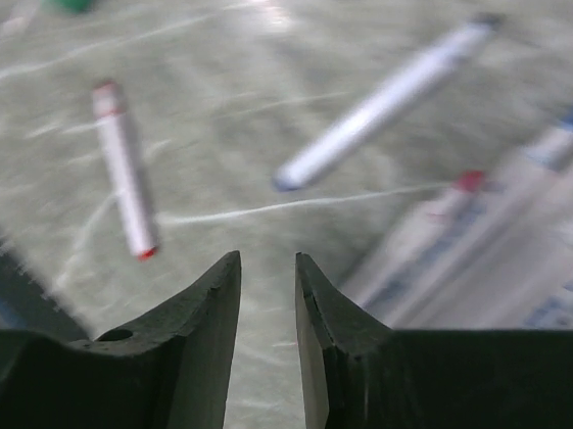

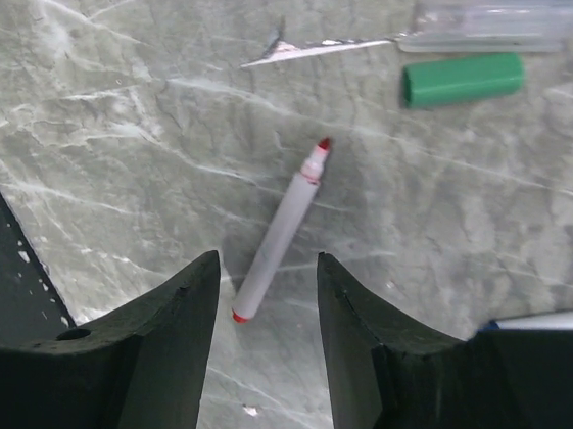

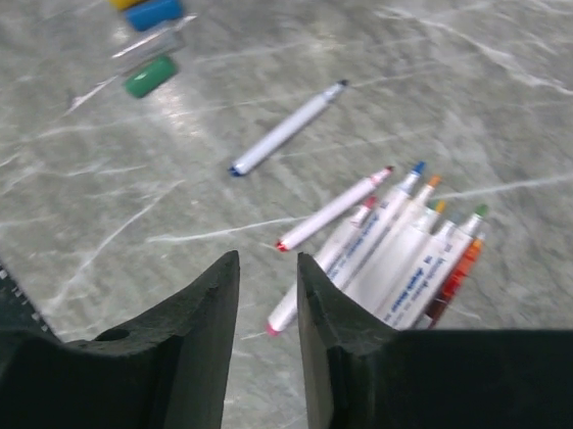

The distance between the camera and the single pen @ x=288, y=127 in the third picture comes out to 243 mm.
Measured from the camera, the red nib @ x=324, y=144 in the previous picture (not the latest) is 133 mm away.
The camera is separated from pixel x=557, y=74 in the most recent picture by 228 mm.
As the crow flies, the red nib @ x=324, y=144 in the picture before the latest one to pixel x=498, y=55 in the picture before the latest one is 55 mm.
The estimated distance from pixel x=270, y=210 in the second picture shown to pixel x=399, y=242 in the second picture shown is 50 mm.
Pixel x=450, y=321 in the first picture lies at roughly 155 mm from the camera.
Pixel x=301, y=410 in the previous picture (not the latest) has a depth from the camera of 209 mm.
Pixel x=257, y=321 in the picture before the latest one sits 179 mm from the camera.
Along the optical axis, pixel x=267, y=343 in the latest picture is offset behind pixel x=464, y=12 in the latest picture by 54 mm.
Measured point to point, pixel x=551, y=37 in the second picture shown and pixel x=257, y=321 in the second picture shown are 146 mm apart.
